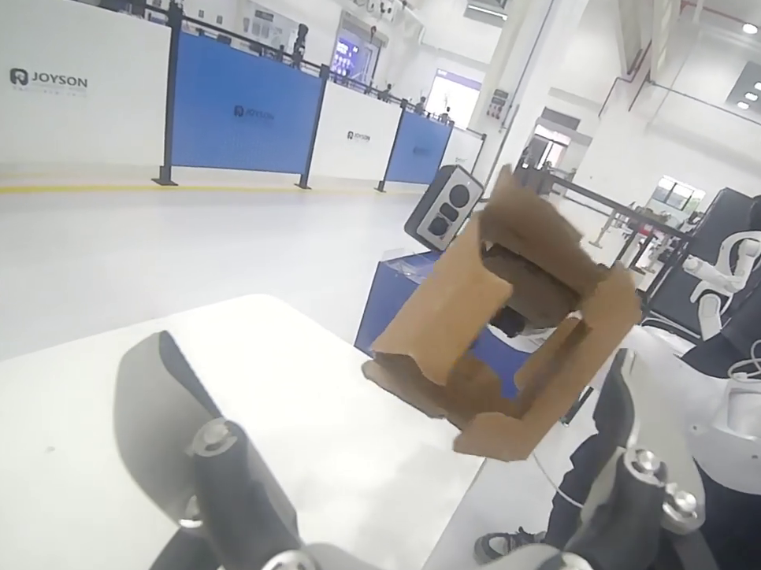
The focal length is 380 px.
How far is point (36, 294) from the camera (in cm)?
153.9
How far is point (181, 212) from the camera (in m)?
2.671
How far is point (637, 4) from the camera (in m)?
5.778
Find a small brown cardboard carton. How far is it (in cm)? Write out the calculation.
Position in the image: (517, 256)
Edges: (436, 417), (579, 234)
Span in the image = √((579 - 436)² + (417 - 234)²) = 232 px
Actual span ≈ 8.9 cm
Distance from the camera = focal length · actual span / span in the image = 380 · 8.9 / 232 = 14.6 cm
